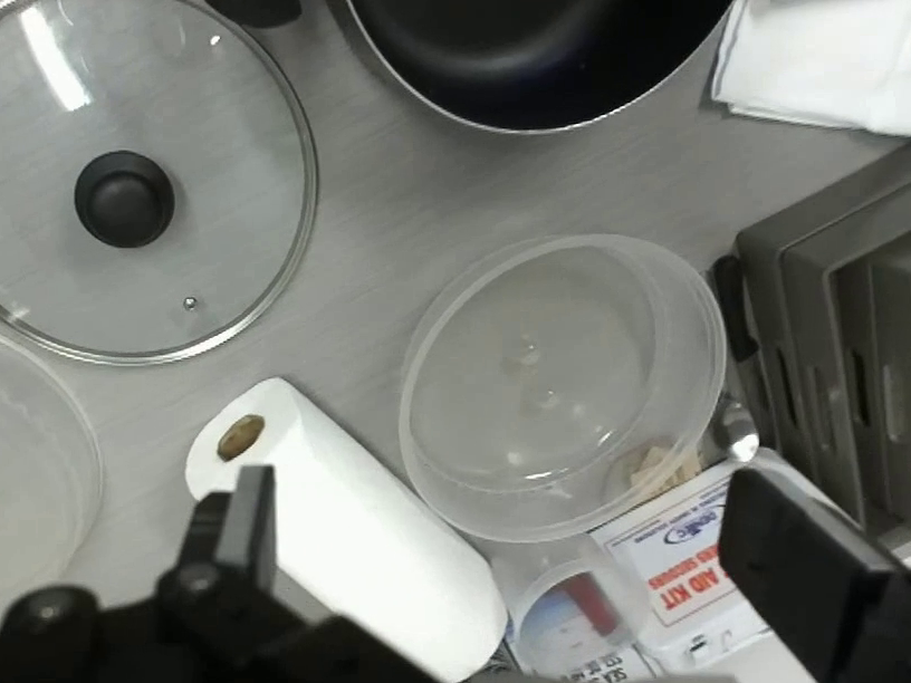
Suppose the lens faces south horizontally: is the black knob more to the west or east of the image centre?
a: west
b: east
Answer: b
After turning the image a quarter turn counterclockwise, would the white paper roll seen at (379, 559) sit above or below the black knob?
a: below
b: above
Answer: b
